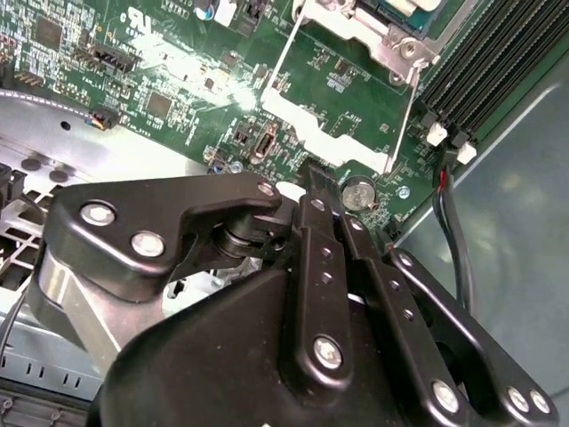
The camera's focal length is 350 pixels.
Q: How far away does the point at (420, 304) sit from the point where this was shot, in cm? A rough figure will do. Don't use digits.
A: eleven centimetres
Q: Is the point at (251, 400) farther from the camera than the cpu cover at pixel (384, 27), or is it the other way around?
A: the cpu cover at pixel (384, 27)
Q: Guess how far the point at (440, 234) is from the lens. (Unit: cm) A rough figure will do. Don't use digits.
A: twenty centimetres
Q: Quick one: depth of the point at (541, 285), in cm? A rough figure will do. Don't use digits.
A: thirteen centimetres
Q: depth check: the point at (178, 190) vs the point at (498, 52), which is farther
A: the point at (498, 52)
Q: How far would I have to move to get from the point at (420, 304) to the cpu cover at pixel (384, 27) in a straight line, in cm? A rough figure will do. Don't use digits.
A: twelve centimetres
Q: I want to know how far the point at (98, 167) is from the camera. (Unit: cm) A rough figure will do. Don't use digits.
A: twenty-two centimetres
